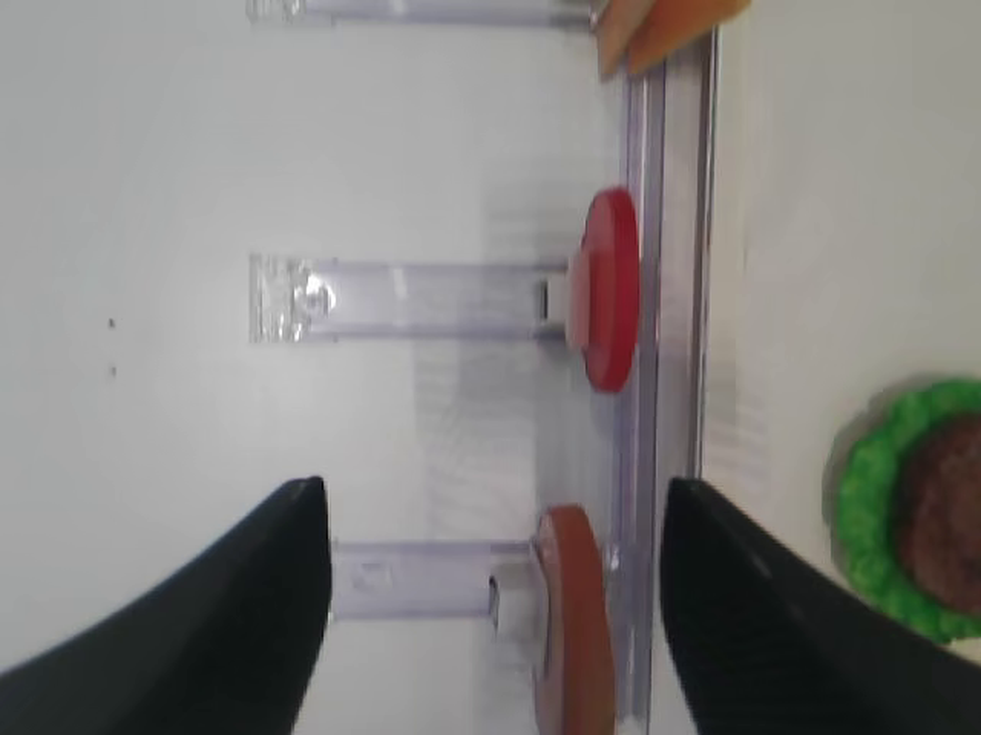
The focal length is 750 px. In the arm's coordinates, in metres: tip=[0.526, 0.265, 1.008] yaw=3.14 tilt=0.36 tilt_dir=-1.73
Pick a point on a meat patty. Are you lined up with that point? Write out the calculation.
Meat patty: pixel (938, 498)
Where the gripper would land: (461, 383)
Offset right in the picture ~ 0.203 m
Offset up in the picture ~ -0.048 m
Picture right, in the arm's axes = (cos(yaw), sin(yaw)) = (cos(3.14), sin(3.14)) = (-1.000, 0.002)
Picture up, in the arm's axes = (-sin(yaw), cos(yaw)) = (-0.002, -1.000)
Move = offset right * picture right + offset up * picture up = 0.203 * (-1.000, 0.002) + (-0.048) * (-0.002, -1.000) = (-0.203, 0.048) m
Target = tip + move = (0.526, 0.265) + (-0.203, 0.048) = (0.323, 0.313) m
Distance to move = sqrt((-0.203)**2 + 0.048**2) = 0.209 m
Lined up (within 0.02 m)? 0.209 >= 0.02, so no
